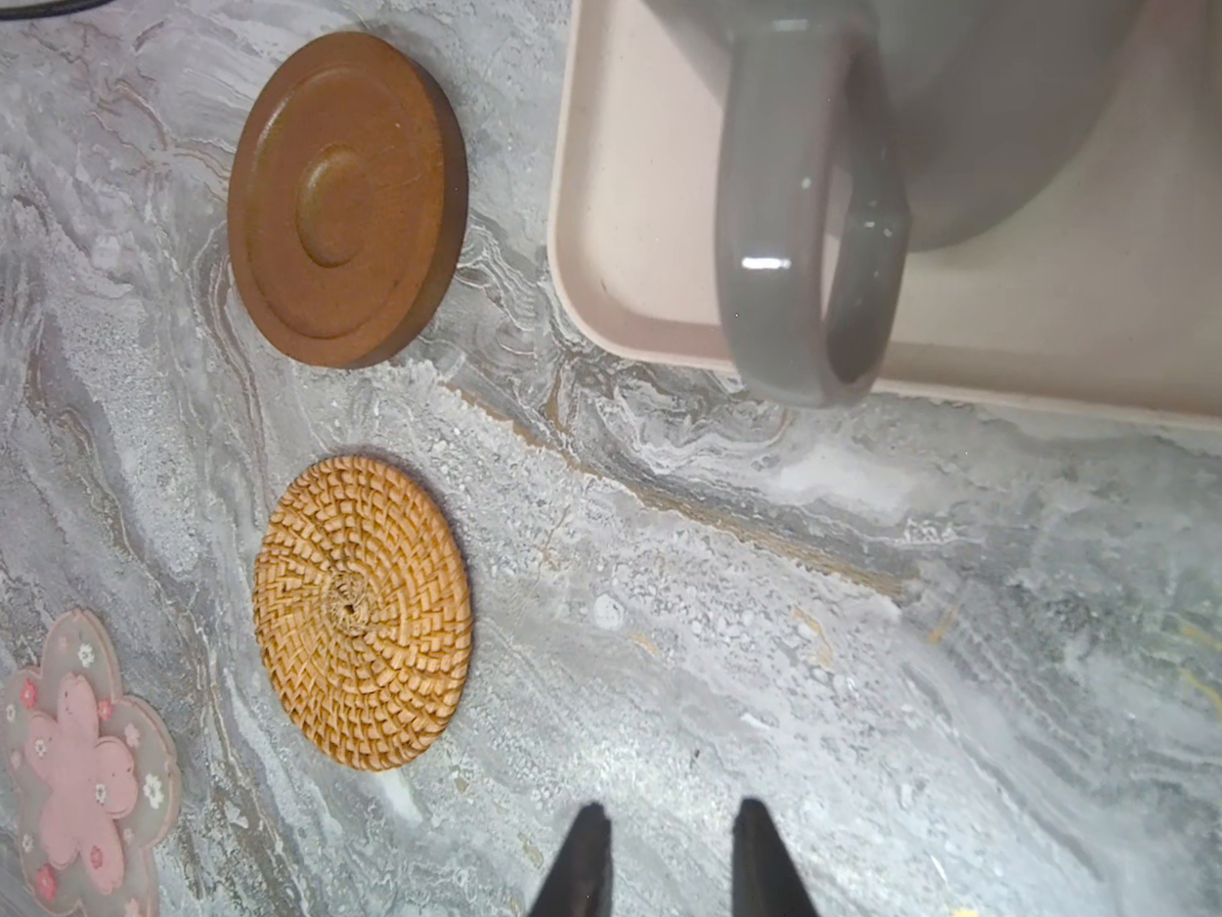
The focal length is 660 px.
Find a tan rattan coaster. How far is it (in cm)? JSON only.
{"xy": [365, 610], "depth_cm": 24.1}
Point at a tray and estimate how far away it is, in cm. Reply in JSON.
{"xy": [1075, 313], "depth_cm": 14.9}
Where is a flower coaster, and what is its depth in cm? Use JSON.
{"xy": [91, 761], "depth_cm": 32.3}
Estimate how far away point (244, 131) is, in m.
0.252
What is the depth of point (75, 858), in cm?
33.3
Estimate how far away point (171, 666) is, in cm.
29.9
